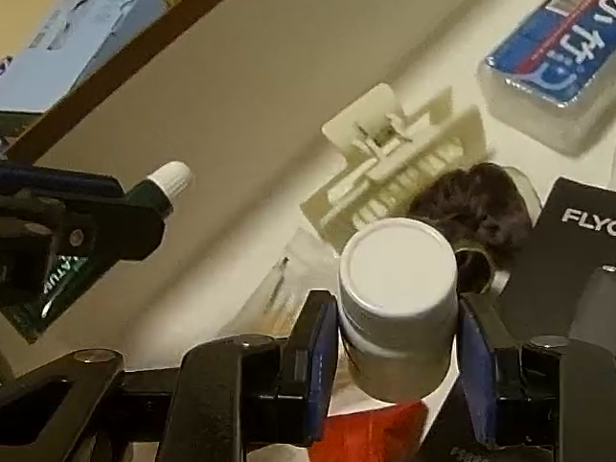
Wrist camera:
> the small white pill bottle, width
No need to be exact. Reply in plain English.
It measures about 2 cm.
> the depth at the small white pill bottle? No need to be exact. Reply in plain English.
Estimated at 12 cm.
